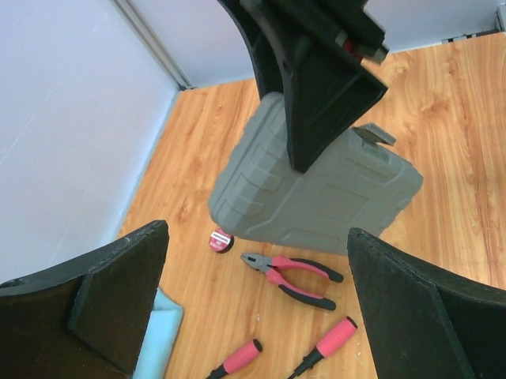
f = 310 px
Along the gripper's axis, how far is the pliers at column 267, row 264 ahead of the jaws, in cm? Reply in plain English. Looking down the gripper's axis, the fingertips are behind the pliers at column 267, row 264 by 13.2 cm.
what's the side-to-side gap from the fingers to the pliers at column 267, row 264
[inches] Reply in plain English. The left-right offset of the pliers at column 267, row 264 with respect to the end effector is 0.5 in to the right.
